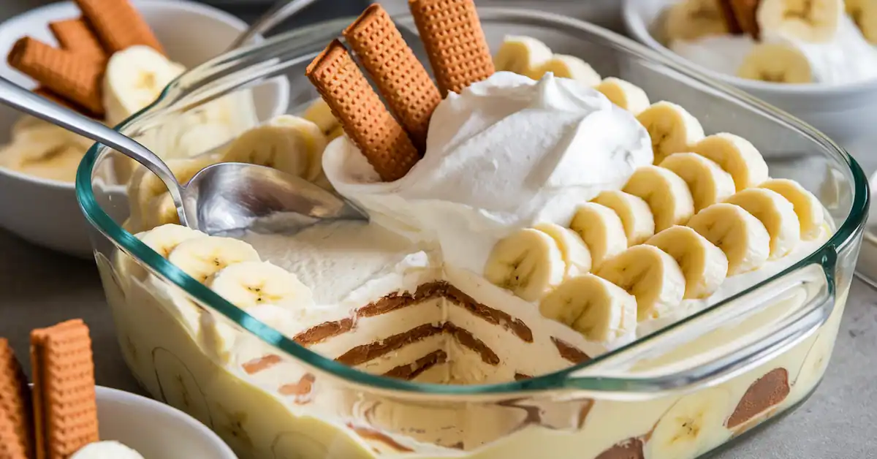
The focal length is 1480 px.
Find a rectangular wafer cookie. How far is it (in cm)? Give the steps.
Pixel: (361, 113)
Edges: (321, 53), (405, 173)
Span in pixels = sqrt((405 - 321)^2 + (173 - 53)^2) = 146 px
Actual span ≈ 5.6 cm
Depth = focal length * actual span / span in pixels = 1480 * 5.6 / 146 = 56.8 cm
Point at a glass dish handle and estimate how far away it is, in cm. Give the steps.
Pixel: (734, 352)
Edges: (568, 386), (834, 289)
Span in pixels = sqrt((834 - 568)^2 + (386 - 289)^2) = 283 px
Actual span ≈ 9.2 cm
Depth = focal length * actual span / span in pixels = 1480 * 9.2 / 283 = 48.1 cm
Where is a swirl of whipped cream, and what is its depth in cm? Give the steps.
Pixel: (499, 164)
Edges: (354, 201), (639, 125)
Span in pixels = sqrt((639 - 354)^2 + (201 - 125)^2) = 295 px
Actual span ≈ 11.3 cm
Depth = focal length * actual span / span in pixels = 1480 * 11.3 / 295 = 56.7 cm
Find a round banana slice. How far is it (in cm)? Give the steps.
Pixel: (259, 286)
Edges: (207, 279), (312, 295)
Span in pixels = sqrt((312 - 207)^2 + (295 - 279)^2) = 106 px
Actual span ≈ 3.8 cm
Depth = focal length * actual span / span in pixels = 1480 * 3.8 / 106 = 53.1 cm
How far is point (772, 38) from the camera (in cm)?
68.8
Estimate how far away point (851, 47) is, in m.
0.692
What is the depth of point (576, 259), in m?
0.532
